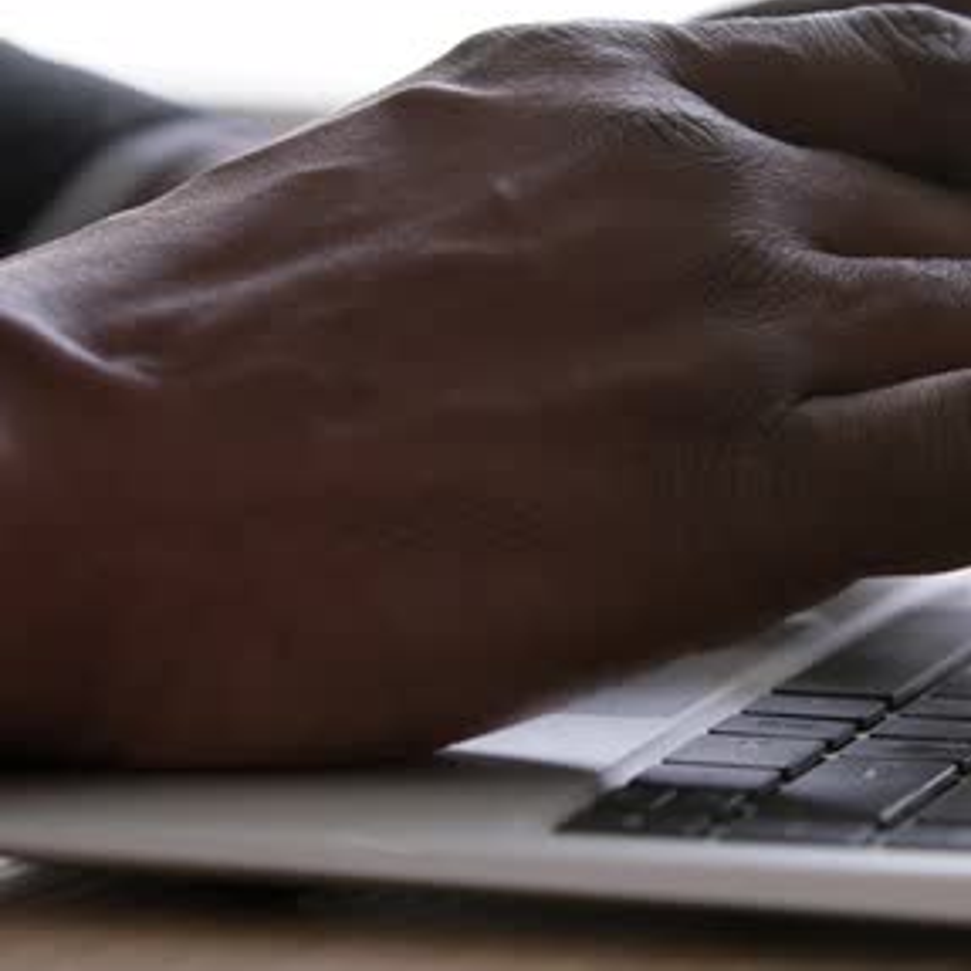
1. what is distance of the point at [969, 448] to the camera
58.7 cm.
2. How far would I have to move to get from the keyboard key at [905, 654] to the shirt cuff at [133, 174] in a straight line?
20.6 cm.
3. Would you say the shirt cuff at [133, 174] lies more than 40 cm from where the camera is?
Yes.
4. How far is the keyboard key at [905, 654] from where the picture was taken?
64.4 cm.
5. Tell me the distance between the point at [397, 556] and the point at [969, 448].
7.0 cm.
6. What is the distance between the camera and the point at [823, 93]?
63.2 cm.
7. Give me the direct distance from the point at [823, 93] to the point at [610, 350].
6.1 cm.
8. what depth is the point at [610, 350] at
58.8 cm.
